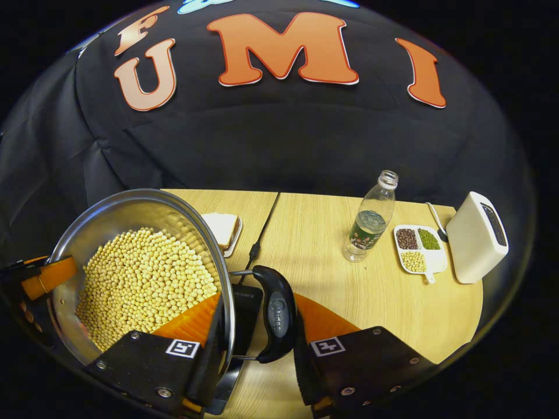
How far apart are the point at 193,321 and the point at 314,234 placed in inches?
9.40

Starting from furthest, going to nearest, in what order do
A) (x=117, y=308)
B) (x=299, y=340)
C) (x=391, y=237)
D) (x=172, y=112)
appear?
(x=172, y=112), (x=391, y=237), (x=117, y=308), (x=299, y=340)

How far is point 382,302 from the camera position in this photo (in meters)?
0.197

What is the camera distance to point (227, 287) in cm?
10.1

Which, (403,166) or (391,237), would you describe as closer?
(391,237)

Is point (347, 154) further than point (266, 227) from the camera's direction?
Yes

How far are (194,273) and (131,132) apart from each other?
0.668m

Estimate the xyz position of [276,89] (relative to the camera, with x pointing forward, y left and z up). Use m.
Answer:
(0.369, -0.006, 0.336)

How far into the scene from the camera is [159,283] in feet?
0.461

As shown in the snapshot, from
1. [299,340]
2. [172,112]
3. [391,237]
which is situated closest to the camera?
[299,340]

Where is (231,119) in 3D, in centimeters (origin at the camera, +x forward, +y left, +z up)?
(44.1, 12.2, 28.1)

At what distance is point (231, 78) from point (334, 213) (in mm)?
433

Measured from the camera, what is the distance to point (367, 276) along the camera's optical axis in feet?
0.762

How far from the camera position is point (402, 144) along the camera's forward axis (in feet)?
1.386

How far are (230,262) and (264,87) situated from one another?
0.449m

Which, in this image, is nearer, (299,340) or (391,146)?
(299,340)

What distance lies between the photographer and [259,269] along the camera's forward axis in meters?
0.125

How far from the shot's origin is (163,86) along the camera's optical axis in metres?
0.339

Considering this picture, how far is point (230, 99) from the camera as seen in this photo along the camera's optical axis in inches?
15.55

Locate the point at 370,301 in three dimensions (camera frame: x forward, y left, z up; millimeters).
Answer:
(203, -130, -138)

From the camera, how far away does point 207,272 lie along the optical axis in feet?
0.510

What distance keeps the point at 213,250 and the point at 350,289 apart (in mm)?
199

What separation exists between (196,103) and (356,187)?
54.5 centimetres
